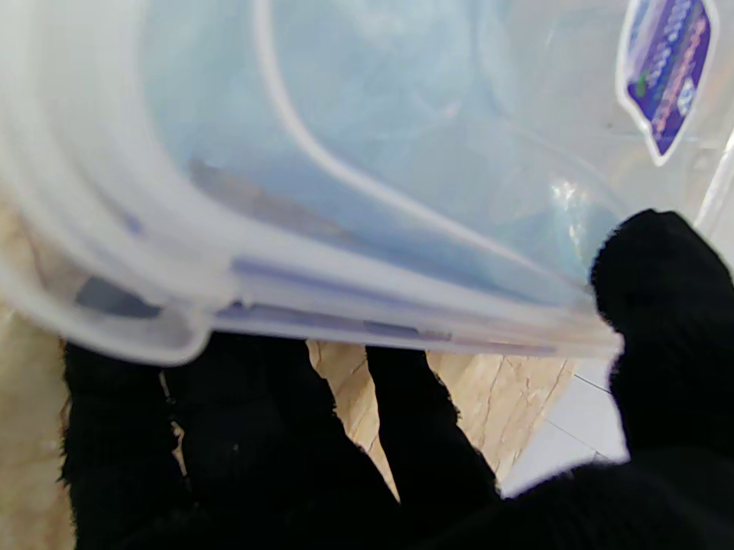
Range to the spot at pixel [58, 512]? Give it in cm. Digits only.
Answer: 11.3
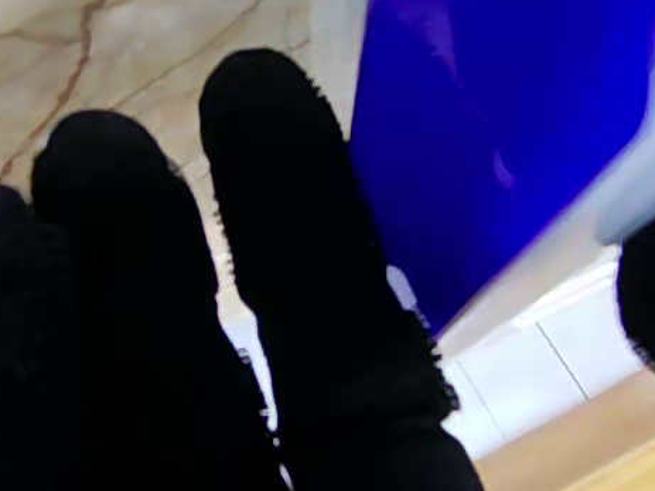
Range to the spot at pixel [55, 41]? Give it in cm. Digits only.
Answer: 13.2
